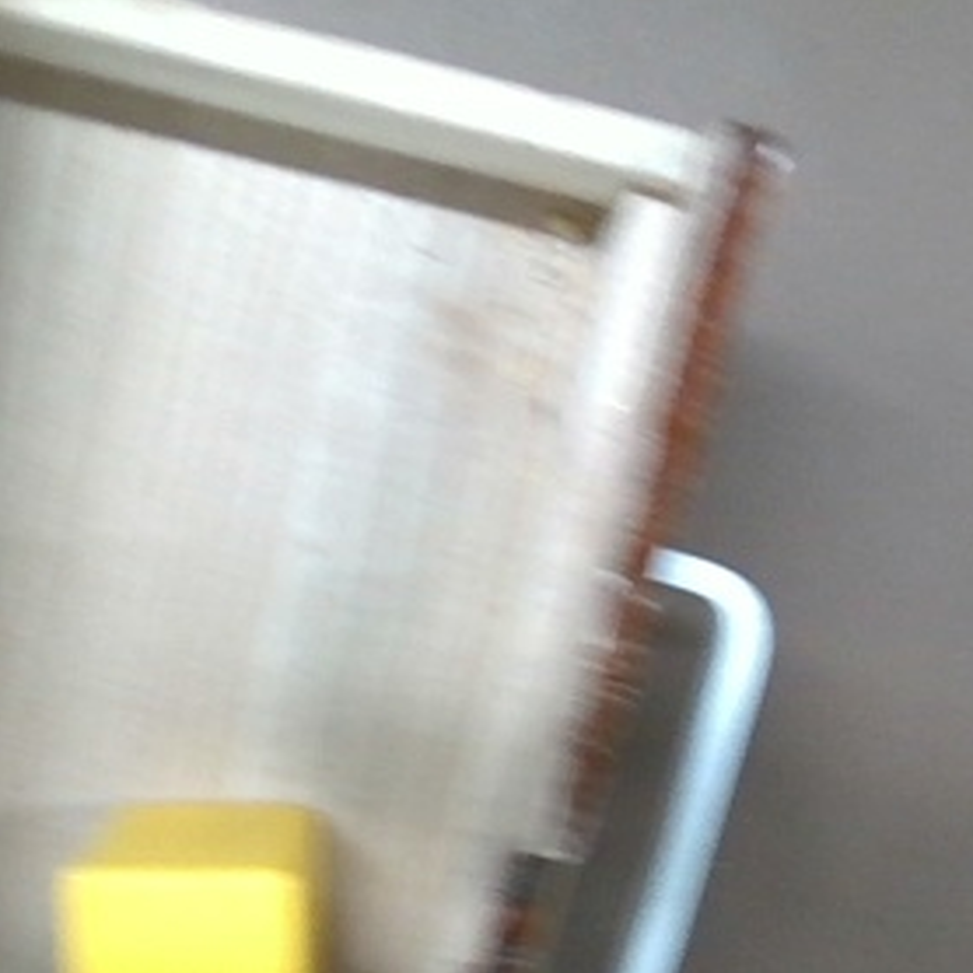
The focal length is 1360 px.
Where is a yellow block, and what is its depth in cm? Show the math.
Pixel: (190, 908)
Edges: (61, 943), (320, 943)
Span in the image = 320 - 61 = 259 px
True span ≈ 5.7 cm
Distance = focal length * true span / span in the image = 1360 * 5.7 / 259 = 29.9 cm
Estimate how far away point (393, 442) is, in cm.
31.6
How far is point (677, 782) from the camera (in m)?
0.450
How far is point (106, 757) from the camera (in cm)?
33.4
